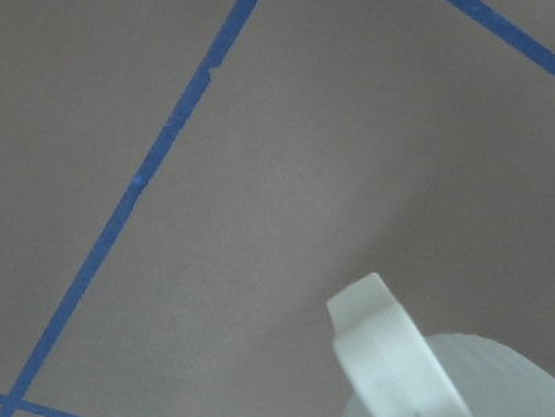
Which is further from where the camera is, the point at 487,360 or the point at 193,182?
the point at 193,182

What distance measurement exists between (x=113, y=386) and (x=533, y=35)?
36.5 cm

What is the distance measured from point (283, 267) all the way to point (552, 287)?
201 mm

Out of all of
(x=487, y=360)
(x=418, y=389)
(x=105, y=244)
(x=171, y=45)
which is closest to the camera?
(x=418, y=389)

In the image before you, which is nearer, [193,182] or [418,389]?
[418,389]

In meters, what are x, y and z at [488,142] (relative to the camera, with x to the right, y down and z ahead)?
(0.130, -0.041, 0.397)

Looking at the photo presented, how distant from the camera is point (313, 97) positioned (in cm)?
37.1

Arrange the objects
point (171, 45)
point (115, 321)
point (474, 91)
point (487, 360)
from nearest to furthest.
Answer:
1. point (487, 360)
2. point (171, 45)
3. point (474, 91)
4. point (115, 321)

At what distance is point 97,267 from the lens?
41.9cm

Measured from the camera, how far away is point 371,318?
18.7 cm

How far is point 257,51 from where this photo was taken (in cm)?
35.4

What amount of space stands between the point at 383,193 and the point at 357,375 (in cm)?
24.2

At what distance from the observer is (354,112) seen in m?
0.38

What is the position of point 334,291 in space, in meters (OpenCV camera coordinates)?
(0.040, 0.058, 0.448)

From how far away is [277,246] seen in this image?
424 millimetres

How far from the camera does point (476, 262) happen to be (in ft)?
1.47

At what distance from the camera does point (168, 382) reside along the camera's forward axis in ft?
1.57

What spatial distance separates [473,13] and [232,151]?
15.6 cm

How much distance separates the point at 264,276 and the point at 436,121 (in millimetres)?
151

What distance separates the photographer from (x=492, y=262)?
1.470ft

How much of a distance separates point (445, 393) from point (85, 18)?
26.2 centimetres

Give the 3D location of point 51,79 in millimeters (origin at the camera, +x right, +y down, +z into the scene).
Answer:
(-120, -69, 352)

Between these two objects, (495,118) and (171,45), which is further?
(495,118)
